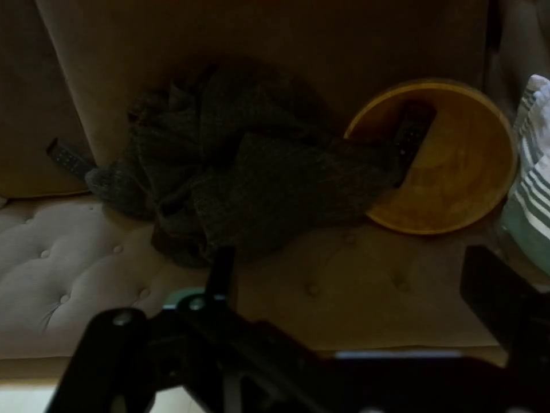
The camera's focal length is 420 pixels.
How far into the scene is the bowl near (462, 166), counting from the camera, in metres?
0.77
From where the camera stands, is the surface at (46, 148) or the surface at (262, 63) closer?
surface at (262, 63)
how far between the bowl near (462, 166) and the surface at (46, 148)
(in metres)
0.82
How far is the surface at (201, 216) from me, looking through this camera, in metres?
0.65
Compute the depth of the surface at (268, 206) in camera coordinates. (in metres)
0.67
